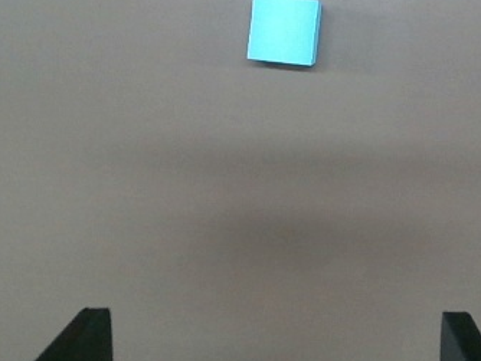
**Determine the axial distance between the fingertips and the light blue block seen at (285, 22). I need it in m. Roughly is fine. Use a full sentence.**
Along where the gripper points, the separation between its tips and the light blue block seen at (285, 22) is 0.38 meters.

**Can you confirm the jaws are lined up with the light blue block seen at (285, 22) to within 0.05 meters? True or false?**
false

